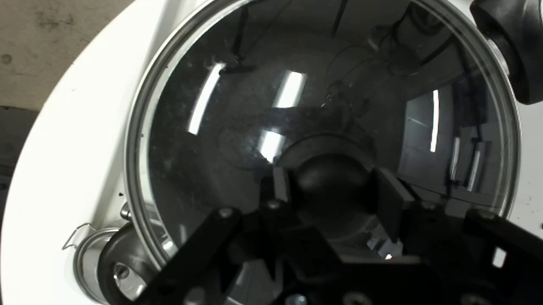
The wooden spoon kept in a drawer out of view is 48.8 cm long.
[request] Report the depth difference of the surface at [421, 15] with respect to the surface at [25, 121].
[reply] About -946mm
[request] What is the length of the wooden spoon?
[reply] 48.8 cm
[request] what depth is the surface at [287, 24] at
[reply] About 204mm
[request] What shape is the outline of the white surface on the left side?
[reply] curved, like part of a circle
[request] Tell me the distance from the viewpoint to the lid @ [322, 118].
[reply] About 204mm
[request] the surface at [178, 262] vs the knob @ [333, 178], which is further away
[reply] The knob @ [333, 178]
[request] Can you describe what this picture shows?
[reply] A black gripper is over a shiny, metal-rimmed glass lid on a white surface, with a small metal container at the lower left.
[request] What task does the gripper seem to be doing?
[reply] handling a pot lid
